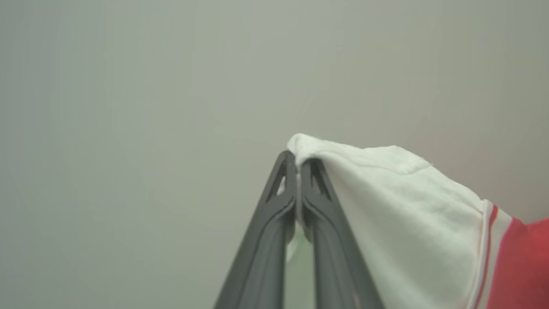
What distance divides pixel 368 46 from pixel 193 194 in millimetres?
261

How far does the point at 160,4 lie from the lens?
30.4 cm

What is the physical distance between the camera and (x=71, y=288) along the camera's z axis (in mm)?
325

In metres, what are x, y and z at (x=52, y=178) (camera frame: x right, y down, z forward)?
(-0.246, 0.026, 0.317)

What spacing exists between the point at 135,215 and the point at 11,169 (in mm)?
159

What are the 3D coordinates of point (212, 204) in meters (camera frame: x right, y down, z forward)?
(-0.070, 0.055, 0.324)

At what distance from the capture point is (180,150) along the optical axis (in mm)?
317

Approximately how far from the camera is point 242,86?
12.24 inches

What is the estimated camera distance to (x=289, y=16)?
0.304 m

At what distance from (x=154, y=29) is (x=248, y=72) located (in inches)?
4.50

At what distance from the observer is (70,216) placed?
1.031ft

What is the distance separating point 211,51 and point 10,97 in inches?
9.25

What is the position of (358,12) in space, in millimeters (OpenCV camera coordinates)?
(95, -162, 306)

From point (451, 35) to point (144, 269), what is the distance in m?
0.443

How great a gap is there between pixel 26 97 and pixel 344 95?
1.188 ft

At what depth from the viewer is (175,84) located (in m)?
0.315

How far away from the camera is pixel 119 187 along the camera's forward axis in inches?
12.36

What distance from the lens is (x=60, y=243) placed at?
317 mm
